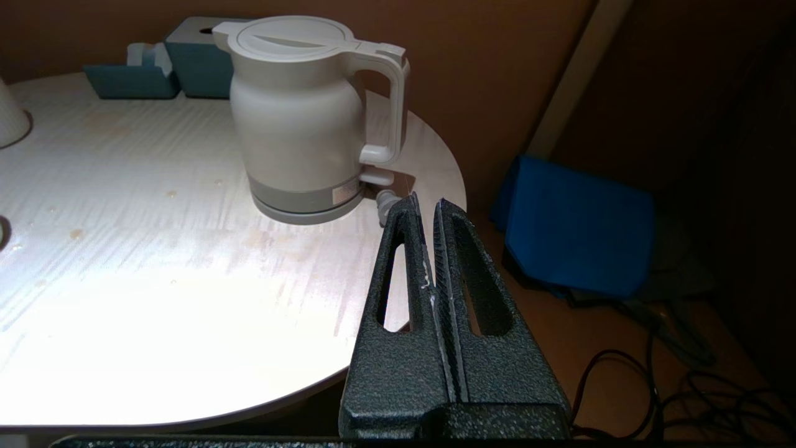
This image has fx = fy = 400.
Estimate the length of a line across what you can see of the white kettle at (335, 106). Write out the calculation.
Real size ≈ 17.0 cm
Edge pixels: (237, 131), (405, 90)
Apparent size = √((405 - 237)² + (131 - 90)²) = 173 px
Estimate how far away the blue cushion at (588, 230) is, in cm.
76.5
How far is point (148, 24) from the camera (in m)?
0.660
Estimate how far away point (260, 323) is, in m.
0.366
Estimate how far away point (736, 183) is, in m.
0.705
